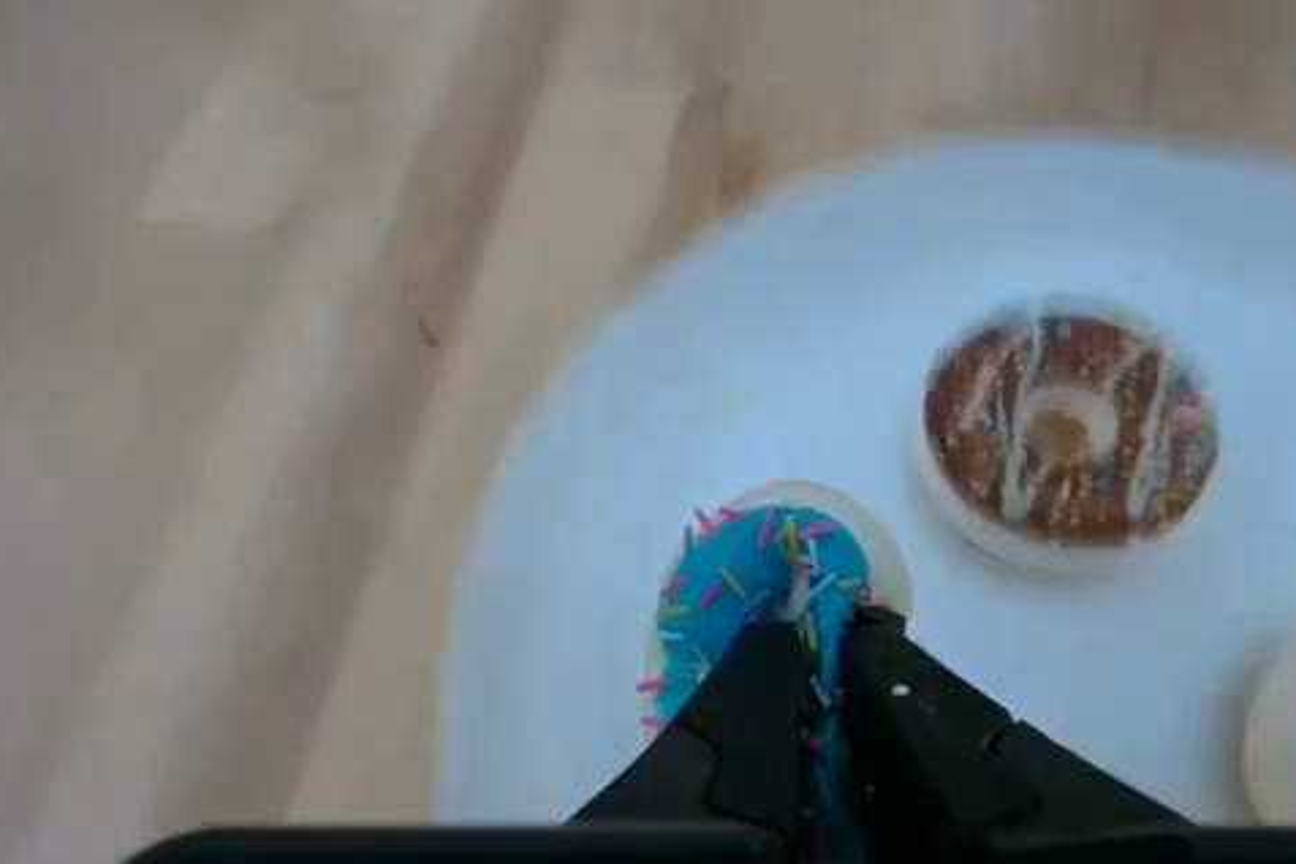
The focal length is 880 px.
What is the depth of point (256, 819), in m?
0.136
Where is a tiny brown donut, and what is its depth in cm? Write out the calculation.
Location: (1069, 419)
Edges: (921, 429), (1217, 444)
Span in pixels = sqrt((1217 - 921)^2 + (444 - 429)^2) = 296 px
True span: about 4.2 cm
Depth = focal length * true span / span in pixels = 880 * 4.2 / 296 = 12.5 cm
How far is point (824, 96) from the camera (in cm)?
18.0
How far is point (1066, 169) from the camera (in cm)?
14.1
